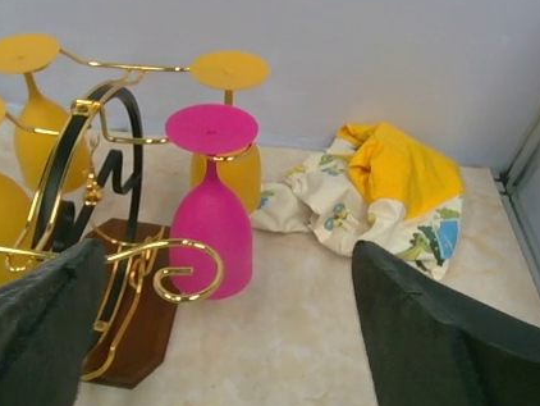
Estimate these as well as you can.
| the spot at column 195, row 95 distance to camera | 77.4 cm |
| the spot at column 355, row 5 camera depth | 66.5 cm |
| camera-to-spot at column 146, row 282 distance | 59.2 cm |
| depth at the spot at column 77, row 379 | 12.3 cm |
